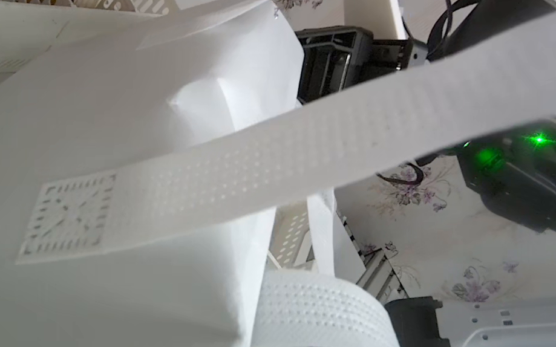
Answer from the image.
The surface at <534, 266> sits 32in from the camera.
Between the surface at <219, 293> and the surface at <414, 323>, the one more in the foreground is the surface at <219, 293>.
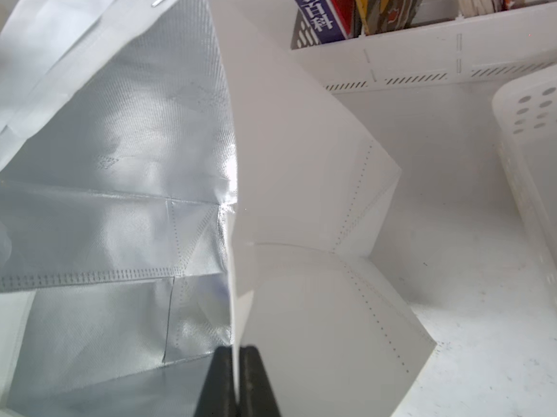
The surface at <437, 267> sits 13in from the camera.
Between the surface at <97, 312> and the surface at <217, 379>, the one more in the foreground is the surface at <217, 379>.
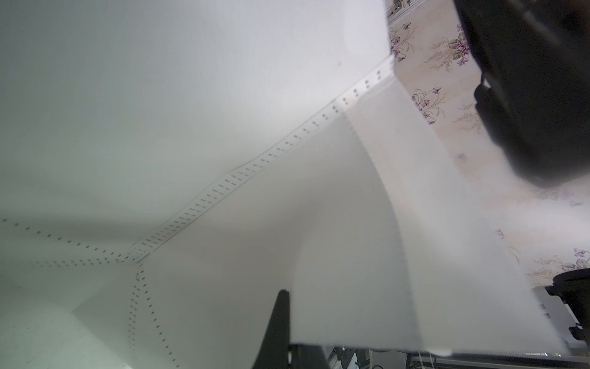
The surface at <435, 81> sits 27in from the camera.
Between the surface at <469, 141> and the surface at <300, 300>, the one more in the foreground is the surface at <300, 300>.
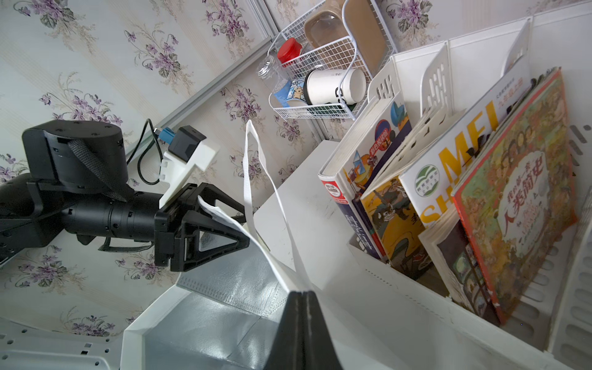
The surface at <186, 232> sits 9in from the camera.
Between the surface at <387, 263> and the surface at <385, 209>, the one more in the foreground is the surface at <385, 209>.
